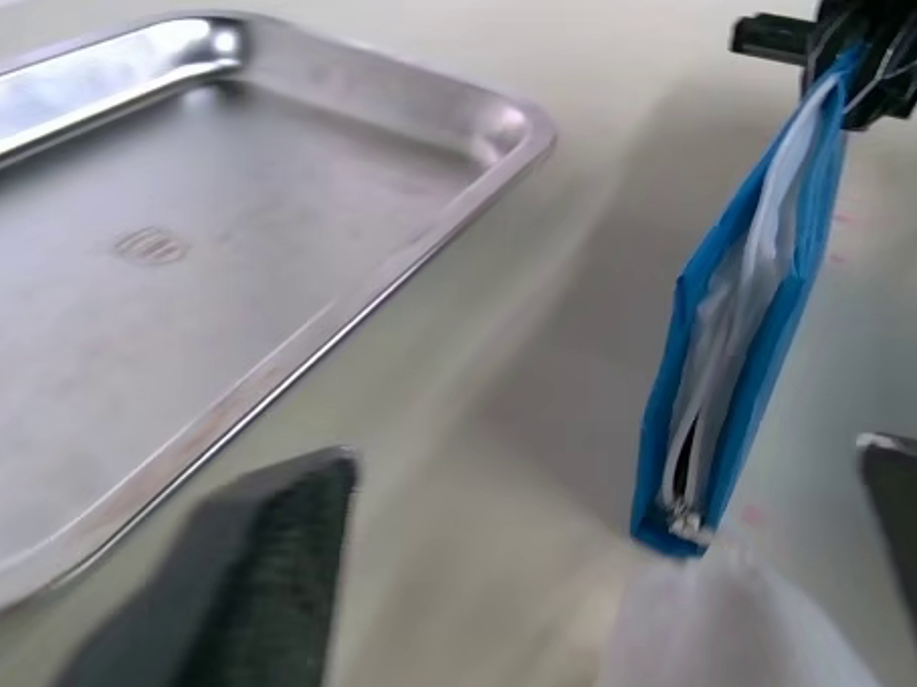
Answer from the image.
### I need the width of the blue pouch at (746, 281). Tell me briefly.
roughly 2.9 cm

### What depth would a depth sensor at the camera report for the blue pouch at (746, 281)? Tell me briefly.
About 17.8 cm.

